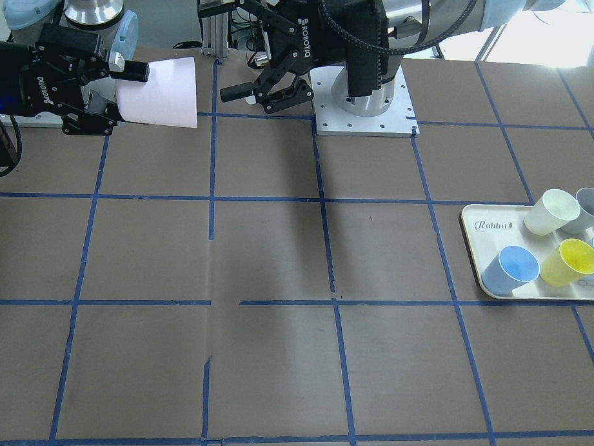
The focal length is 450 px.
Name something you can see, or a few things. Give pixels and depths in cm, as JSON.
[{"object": "cream plastic tray", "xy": [489, 230], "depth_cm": 95.9}, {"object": "yellow plastic cup", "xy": [575, 259], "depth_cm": 88.0}, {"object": "cream plastic cup", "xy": [556, 208], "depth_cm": 93.8}]
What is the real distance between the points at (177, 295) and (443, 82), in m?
0.891
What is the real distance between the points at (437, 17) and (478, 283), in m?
0.606
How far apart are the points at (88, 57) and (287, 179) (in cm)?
61.5
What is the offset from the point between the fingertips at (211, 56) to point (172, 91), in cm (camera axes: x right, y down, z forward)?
-4.1, 4.2, -1.2
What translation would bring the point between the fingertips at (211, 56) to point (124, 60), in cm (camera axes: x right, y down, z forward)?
-8.9, 1.3, -2.1
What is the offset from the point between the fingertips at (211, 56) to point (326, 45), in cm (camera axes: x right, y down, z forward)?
11.8, 0.2, -3.3
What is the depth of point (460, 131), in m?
1.098
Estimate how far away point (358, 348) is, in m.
0.823
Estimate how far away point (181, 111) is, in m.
0.487
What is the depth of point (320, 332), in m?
0.831
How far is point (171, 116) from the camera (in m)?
0.492
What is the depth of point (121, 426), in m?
0.738
